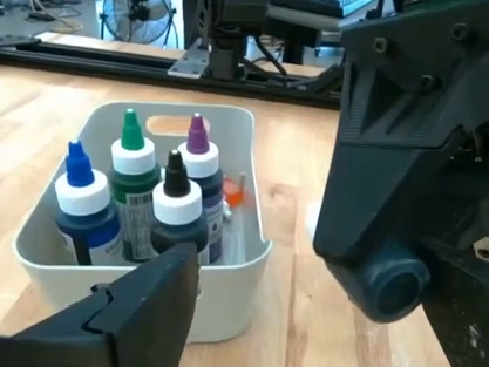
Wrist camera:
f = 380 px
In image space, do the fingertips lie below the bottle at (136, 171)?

Yes

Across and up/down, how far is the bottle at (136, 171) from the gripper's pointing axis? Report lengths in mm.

Left by 97 millimeters and down by 22 millimeters

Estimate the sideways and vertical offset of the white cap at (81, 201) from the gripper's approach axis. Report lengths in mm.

Left by 113 millimeters and down by 24 millimeters

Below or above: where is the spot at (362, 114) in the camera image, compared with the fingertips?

Above

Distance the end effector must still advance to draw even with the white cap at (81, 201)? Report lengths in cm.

9.4 centimeters

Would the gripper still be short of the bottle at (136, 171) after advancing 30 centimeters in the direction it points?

No

